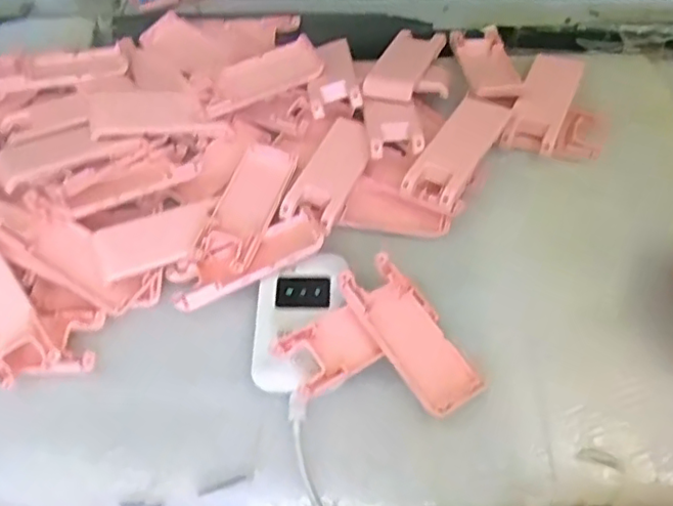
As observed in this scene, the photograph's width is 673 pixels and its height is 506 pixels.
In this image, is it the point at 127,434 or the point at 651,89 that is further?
the point at 651,89

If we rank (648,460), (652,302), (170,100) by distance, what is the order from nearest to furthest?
(648,460) → (652,302) → (170,100)

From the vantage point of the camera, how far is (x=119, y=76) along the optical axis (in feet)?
1.674

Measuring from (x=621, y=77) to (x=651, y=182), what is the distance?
0.319 feet

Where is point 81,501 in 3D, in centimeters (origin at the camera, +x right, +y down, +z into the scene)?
(-14.2, 13.8, 35.9)

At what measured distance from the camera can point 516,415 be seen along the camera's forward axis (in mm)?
369

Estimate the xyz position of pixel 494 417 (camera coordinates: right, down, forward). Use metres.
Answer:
(0.091, 0.094, 0.370)

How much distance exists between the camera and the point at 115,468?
1.205ft

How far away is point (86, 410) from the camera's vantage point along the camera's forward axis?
0.388 metres

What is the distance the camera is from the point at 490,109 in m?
0.470

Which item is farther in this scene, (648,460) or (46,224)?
(46,224)

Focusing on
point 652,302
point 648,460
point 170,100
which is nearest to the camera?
point 648,460

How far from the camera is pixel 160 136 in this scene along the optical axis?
0.487m

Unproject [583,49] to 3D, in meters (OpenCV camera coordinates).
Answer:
(0.207, -0.170, 0.539)

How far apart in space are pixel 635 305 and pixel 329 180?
8.46 inches

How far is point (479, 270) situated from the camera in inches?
16.52

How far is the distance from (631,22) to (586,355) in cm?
32.6

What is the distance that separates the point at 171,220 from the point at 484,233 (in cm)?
21.4

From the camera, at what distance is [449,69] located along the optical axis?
1.700ft

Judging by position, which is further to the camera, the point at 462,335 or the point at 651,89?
the point at 651,89

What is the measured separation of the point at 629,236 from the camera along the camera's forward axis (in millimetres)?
446

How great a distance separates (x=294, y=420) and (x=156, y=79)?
304mm

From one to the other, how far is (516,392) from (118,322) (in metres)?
0.252
